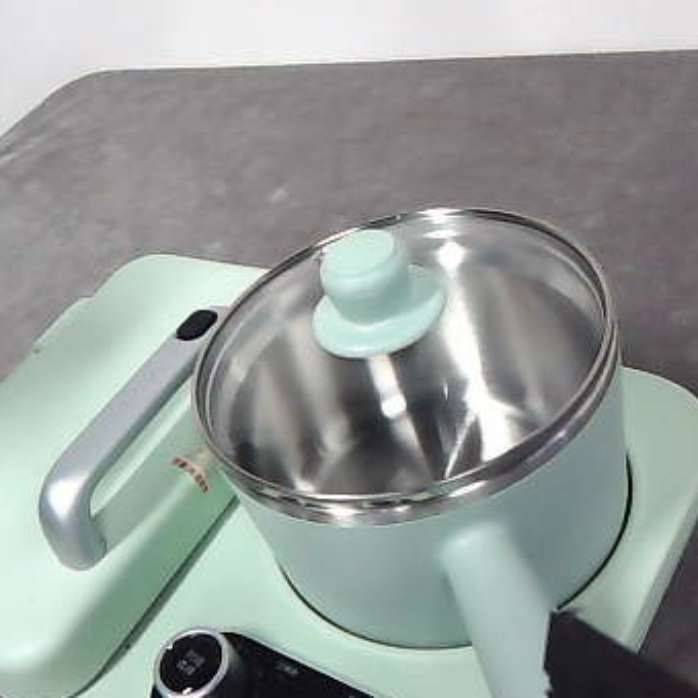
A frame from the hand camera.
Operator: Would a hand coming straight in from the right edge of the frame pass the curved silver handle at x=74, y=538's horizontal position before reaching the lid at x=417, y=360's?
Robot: no
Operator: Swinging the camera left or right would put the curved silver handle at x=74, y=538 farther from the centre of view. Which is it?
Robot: right
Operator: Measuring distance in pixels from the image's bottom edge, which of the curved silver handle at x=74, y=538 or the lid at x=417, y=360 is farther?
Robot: the lid
